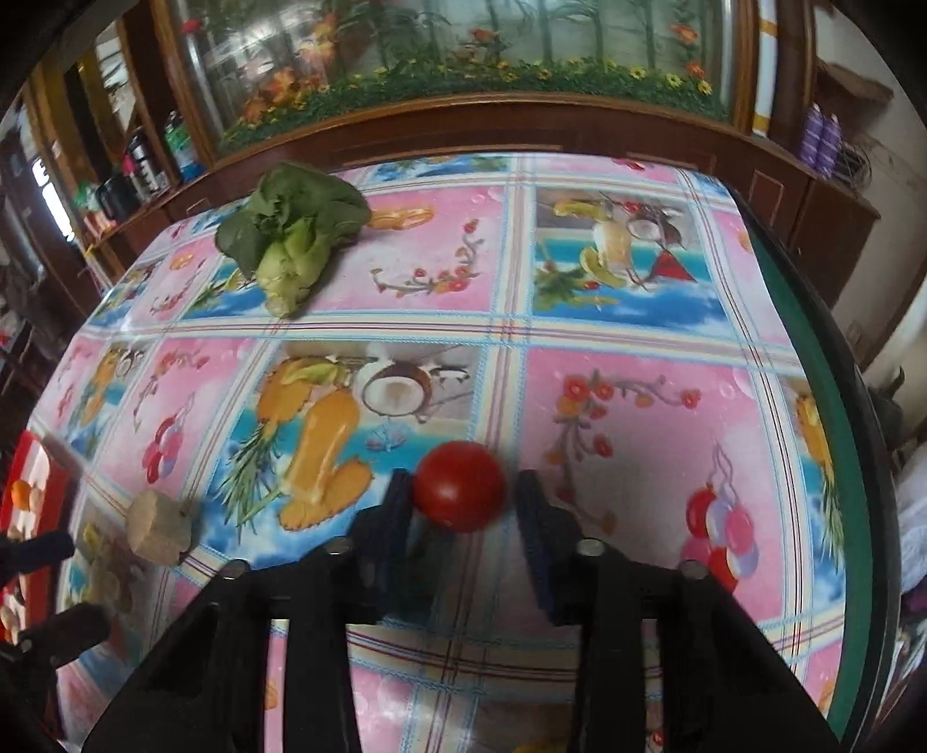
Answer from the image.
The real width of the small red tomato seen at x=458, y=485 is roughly 0.030 meters.
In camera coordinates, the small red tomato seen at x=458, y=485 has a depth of 0.105 meters.
